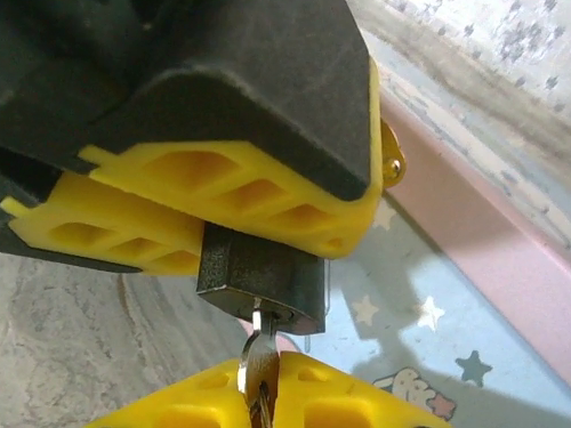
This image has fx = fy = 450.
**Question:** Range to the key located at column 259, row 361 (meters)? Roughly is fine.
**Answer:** 0.08

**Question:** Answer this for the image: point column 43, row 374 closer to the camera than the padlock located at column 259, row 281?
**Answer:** nope

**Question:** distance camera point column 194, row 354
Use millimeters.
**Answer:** 155

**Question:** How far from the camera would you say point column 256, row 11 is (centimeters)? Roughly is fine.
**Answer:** 5

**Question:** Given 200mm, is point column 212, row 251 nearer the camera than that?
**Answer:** yep

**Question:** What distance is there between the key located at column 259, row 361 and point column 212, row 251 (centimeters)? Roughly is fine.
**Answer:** 2

